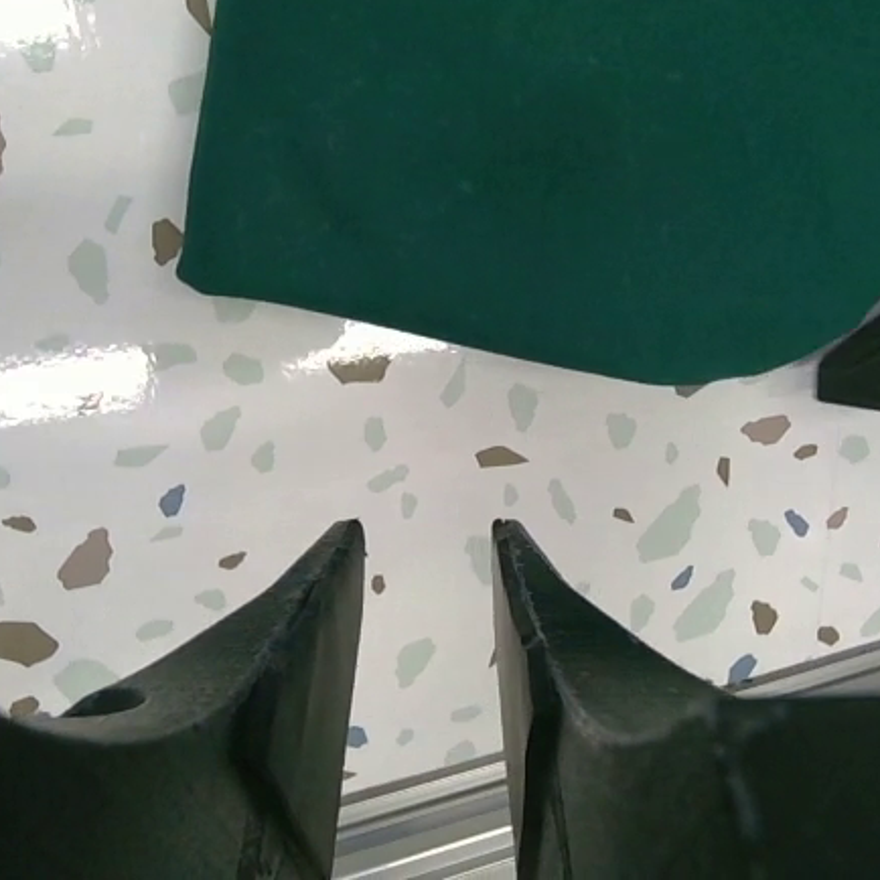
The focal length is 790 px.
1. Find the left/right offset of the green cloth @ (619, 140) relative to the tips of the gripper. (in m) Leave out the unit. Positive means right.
0.054
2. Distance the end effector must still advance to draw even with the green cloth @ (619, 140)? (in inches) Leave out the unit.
5.4
